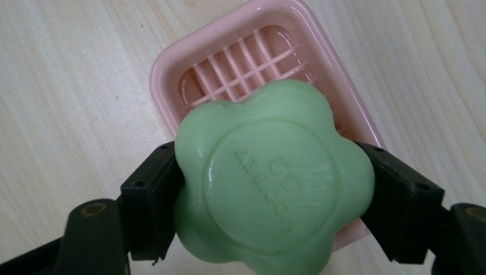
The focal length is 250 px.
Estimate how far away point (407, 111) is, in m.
0.14
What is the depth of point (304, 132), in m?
0.07
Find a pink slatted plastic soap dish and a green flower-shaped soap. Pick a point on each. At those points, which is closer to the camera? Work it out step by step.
Pink slatted plastic soap dish: at (264, 45), depth ≈ 12.9 cm
Green flower-shaped soap: at (279, 187), depth ≈ 6.6 cm
Depths: 6.6 < 12.9
Answer: green flower-shaped soap
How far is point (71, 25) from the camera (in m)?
0.15
